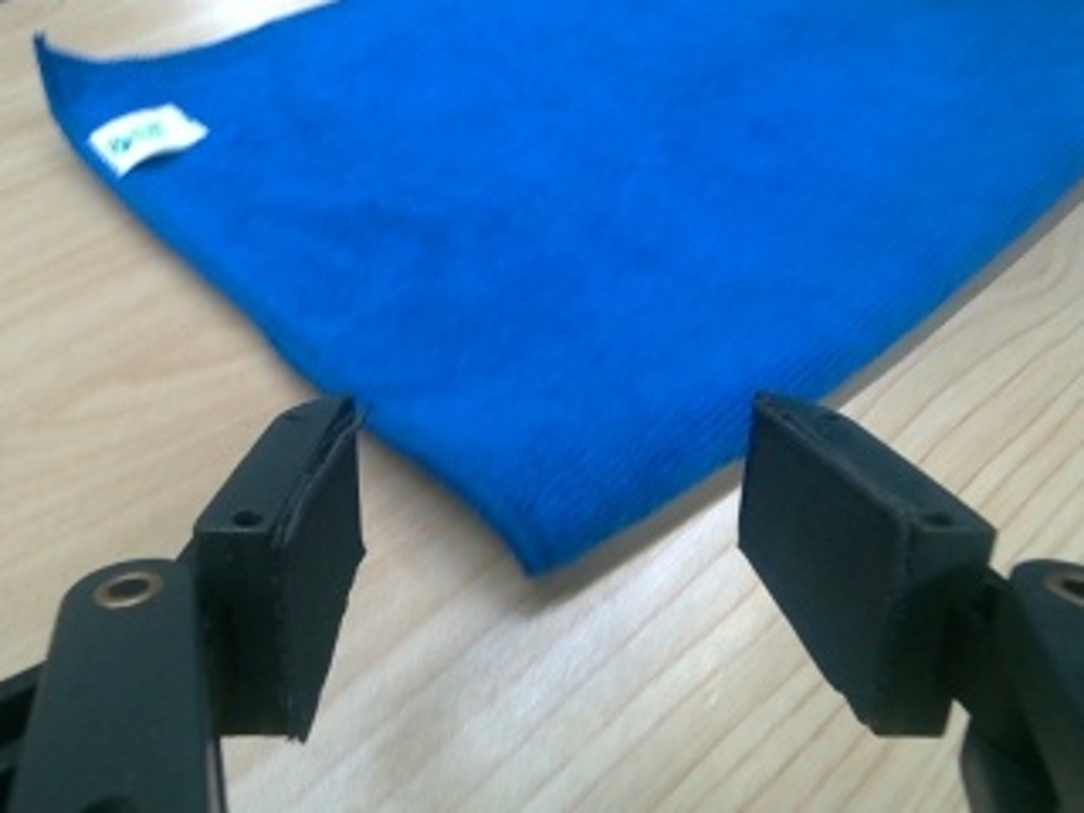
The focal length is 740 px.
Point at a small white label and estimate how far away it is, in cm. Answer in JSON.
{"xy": [154, 130], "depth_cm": 24.8}
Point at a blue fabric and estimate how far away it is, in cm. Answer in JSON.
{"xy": [570, 218], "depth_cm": 22.2}
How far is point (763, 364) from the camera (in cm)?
18.5
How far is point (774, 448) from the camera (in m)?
0.09
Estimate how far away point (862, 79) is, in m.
0.26
